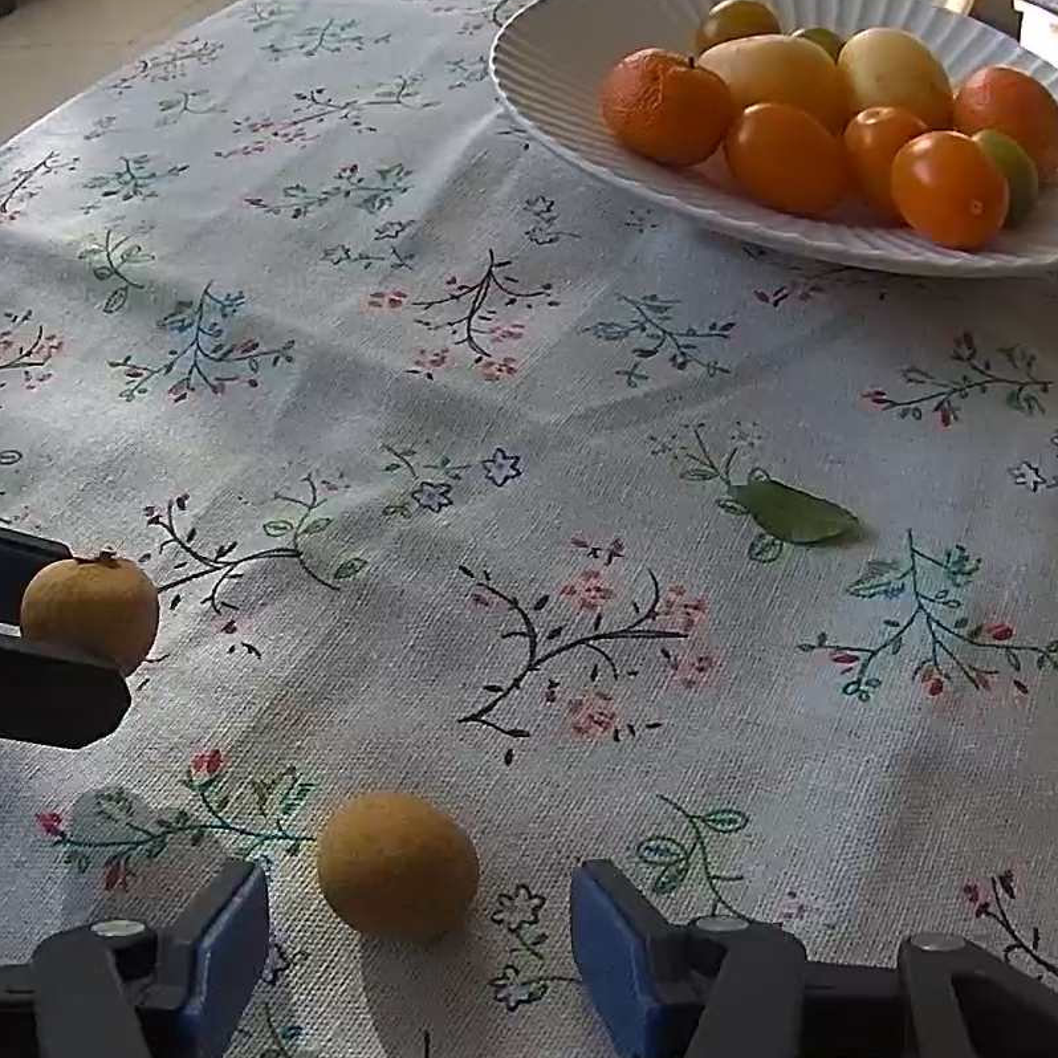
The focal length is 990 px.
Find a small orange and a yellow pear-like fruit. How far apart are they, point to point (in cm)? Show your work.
Small orange: at (662, 109), depth ~ 23.7 cm
Yellow pear-like fruit: at (397, 863), depth ~ 15.7 cm
Offset across the image ~ 19.8 cm
Depth offset = 23.7 - 15.7 = 8.0 cm
Total distance = sqrt(offset across the image**2 + depth offset**2) = sqrt(19.8**2 + 8.0**2) = 21.4 cm
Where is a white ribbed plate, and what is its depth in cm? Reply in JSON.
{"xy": [552, 55], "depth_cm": 27.8}
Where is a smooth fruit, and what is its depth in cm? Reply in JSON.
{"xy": [949, 192], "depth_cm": 20.0}
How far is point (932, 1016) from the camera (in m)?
0.071
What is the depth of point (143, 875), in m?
0.179
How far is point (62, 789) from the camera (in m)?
0.191
